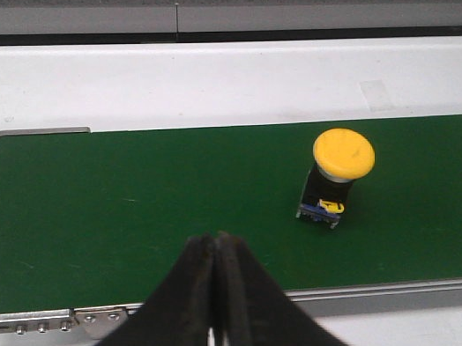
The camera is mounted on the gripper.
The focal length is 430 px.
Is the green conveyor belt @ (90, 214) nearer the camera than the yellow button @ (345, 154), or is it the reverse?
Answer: yellow button
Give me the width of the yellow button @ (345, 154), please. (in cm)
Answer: 3.8
